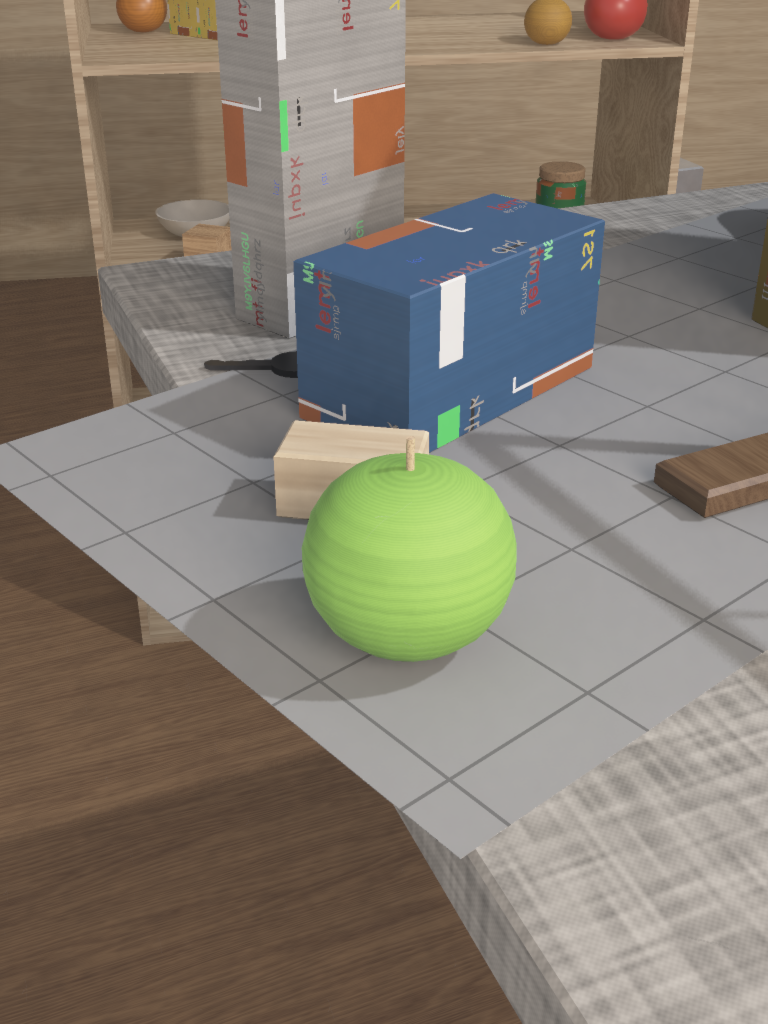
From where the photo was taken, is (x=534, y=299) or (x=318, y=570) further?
(x=534, y=299)

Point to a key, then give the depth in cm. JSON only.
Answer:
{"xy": [274, 364], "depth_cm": 56.8}

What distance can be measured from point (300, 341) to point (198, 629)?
15.8cm

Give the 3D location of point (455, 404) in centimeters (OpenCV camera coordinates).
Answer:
(2.9, -4.4, 50.0)

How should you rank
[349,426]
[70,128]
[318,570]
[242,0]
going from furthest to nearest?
[70,128] → [242,0] → [349,426] → [318,570]

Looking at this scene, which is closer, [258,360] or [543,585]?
[543,585]

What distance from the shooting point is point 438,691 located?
1.204ft

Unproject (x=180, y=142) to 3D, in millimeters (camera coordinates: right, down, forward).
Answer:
(-537, -975, 3234)

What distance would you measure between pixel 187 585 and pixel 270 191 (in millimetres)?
235

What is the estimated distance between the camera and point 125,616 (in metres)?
1.98

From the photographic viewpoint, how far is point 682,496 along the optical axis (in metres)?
0.46

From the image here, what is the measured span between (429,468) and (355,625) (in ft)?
0.17

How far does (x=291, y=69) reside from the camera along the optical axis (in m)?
0.55

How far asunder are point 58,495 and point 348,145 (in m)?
0.23

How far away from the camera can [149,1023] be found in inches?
52.14

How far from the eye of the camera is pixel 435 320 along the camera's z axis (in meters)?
0.47

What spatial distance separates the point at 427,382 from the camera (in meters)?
0.48

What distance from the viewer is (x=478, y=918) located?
0.32 metres
